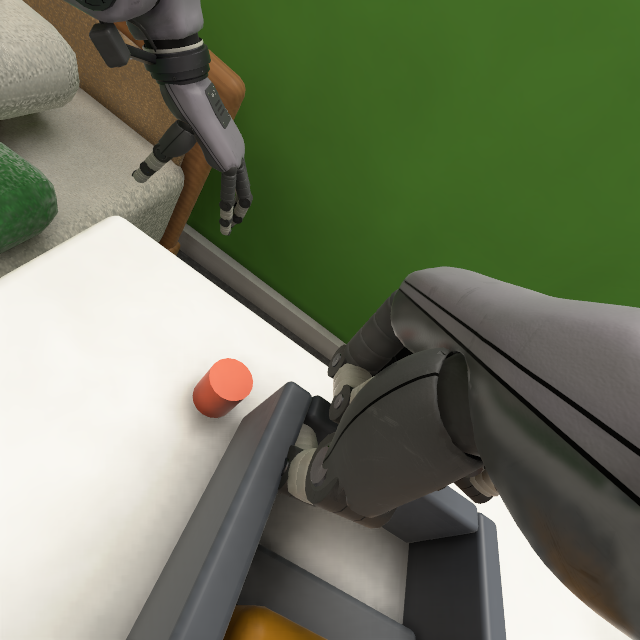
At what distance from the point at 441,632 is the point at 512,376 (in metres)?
0.16

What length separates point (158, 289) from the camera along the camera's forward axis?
0.20 metres

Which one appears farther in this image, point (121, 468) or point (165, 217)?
point (165, 217)

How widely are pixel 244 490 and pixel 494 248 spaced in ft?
3.64

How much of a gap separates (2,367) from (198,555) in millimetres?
107

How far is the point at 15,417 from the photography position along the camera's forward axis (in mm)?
133

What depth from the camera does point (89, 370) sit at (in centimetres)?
15.6

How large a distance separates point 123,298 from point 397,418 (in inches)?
6.40

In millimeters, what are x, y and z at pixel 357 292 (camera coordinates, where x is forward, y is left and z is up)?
(1283, -136, 99)

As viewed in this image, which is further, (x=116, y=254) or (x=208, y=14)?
(x=208, y=14)

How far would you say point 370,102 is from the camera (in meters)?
0.91

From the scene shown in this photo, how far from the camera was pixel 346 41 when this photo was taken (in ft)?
2.76

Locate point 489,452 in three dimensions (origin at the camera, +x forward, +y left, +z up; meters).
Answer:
(0.061, -0.029, -0.023)

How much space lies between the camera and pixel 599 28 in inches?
28.20

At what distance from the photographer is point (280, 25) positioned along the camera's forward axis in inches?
33.75

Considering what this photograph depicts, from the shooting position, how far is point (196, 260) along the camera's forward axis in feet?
4.42

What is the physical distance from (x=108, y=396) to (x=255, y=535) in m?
0.09

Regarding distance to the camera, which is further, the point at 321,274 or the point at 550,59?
the point at 321,274

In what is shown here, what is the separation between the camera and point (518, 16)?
73.7 centimetres

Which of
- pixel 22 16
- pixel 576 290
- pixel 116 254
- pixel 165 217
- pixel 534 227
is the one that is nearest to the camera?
pixel 116 254

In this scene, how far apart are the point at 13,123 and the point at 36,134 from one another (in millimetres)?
34

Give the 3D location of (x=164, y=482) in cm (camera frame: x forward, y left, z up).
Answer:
(15.0, 6.6, -6.9)

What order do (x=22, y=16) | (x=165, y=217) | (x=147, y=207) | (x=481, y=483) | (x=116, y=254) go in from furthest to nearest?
(x=165, y=217) → (x=147, y=207) → (x=22, y=16) → (x=116, y=254) → (x=481, y=483)
